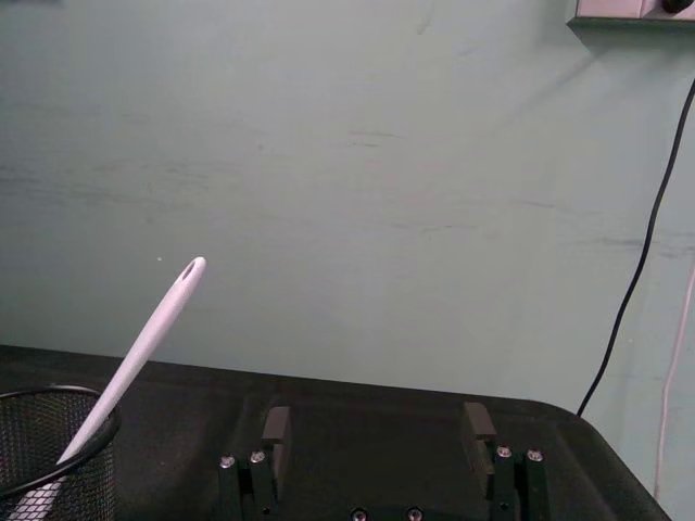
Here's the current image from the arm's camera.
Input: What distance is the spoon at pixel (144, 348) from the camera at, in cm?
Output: Estimated at 23.3 centimetres.
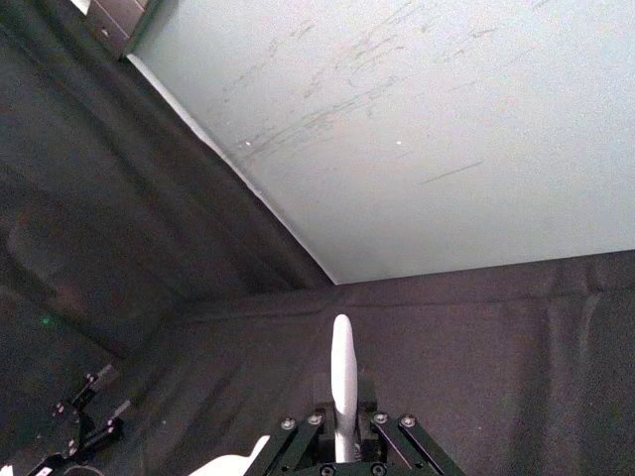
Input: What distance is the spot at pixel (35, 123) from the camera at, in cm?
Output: Estimated at 77.7 centimetres.
